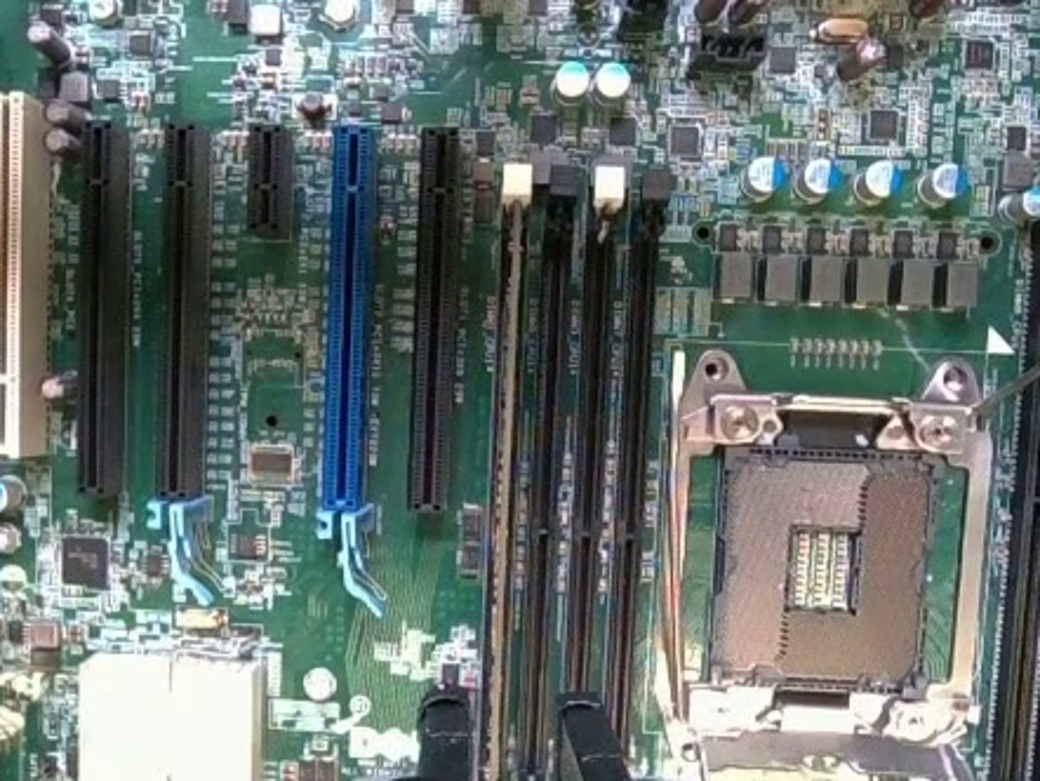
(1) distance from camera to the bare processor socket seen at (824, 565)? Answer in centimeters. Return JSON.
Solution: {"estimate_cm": 22}
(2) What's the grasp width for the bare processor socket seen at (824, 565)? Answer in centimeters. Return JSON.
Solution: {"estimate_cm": 5}
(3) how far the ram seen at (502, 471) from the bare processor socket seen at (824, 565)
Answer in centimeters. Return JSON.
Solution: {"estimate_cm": 8}
